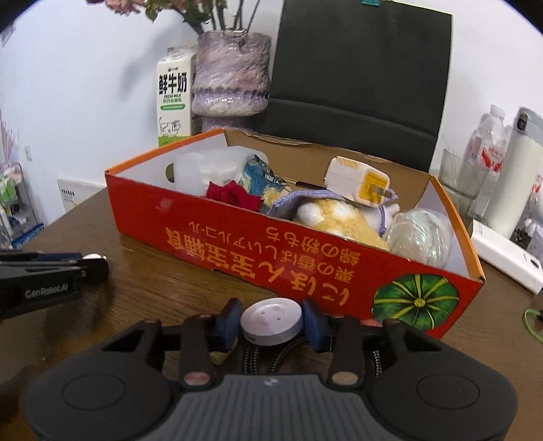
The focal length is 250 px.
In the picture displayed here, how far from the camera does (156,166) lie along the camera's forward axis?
26.3 centimetres

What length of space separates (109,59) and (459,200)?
0.886m

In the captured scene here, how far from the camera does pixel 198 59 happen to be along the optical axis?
315 mm

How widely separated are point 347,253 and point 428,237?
7.9 centimetres

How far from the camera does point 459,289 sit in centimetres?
12.2

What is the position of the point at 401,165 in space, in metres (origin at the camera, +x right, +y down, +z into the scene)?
(0.186, -0.115, 0.317)

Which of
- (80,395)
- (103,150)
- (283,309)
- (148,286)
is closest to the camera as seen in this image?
(80,395)

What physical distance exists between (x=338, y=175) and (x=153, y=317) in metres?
0.190

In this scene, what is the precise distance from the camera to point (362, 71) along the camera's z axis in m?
0.274

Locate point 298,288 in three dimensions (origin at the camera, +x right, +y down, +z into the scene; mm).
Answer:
(18, 31, 175)

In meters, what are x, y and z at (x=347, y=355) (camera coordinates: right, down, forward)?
(0.022, 0.033, 0.067)

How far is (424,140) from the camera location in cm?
28.5

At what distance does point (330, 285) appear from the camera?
0.161m

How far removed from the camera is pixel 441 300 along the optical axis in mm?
131

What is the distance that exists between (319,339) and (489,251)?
0.316m

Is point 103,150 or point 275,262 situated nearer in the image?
point 275,262

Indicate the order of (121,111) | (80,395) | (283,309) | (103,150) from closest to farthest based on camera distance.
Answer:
1. (80,395)
2. (283,309)
3. (121,111)
4. (103,150)

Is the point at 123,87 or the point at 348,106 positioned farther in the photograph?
the point at 123,87

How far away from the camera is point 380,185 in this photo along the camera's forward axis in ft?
0.659

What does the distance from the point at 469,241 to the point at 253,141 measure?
0.323 m

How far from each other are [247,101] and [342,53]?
16.5cm

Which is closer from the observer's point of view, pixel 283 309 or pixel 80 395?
pixel 80 395

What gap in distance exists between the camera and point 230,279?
20.4 centimetres
